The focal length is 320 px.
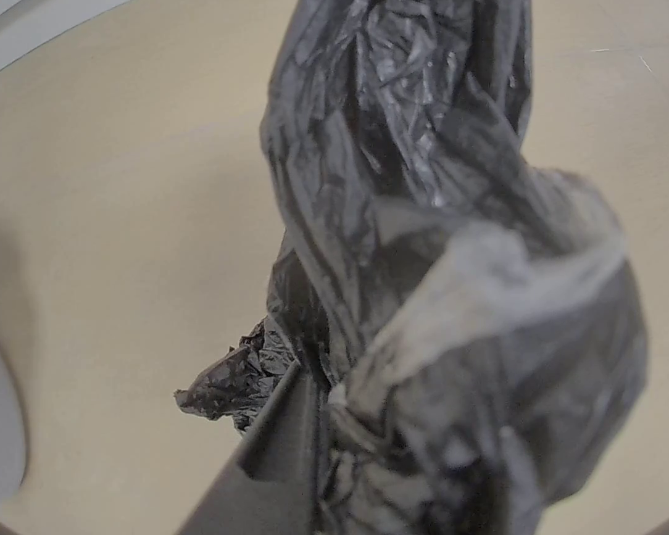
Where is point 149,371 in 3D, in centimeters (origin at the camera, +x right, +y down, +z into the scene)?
(-13.1, 8.0, 21.2)

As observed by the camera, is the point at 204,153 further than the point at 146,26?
No

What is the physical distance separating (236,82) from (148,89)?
97mm

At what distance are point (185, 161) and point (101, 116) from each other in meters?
0.129

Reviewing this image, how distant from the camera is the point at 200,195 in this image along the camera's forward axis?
22.9 cm

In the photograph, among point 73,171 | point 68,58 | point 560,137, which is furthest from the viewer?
point 68,58

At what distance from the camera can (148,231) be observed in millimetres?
228

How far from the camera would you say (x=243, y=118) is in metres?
0.236

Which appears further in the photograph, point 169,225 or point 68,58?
point 68,58

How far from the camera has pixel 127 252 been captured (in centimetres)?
22.7

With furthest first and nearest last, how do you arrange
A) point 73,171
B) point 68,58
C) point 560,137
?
point 68,58
point 73,171
point 560,137

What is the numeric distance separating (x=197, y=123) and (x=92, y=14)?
29.5 centimetres

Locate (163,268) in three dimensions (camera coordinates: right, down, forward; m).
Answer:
(-0.126, 0.004, 0.223)

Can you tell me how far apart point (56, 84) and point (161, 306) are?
1.065 ft

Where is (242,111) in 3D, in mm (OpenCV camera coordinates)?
(-77, -126, 238)

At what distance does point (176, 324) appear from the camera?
216 mm

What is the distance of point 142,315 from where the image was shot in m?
0.219

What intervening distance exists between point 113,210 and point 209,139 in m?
0.103

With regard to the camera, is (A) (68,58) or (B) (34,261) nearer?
(B) (34,261)

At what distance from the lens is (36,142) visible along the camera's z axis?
255mm

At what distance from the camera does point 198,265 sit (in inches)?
8.70

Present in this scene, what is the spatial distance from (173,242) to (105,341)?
0.097 metres

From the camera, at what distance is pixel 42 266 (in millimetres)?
232
